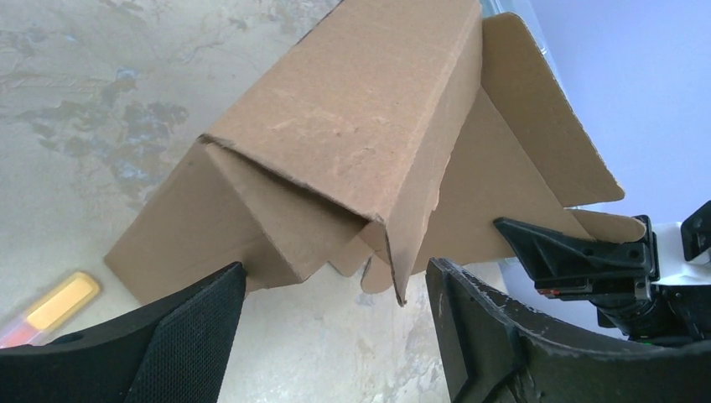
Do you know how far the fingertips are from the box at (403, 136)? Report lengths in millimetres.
57

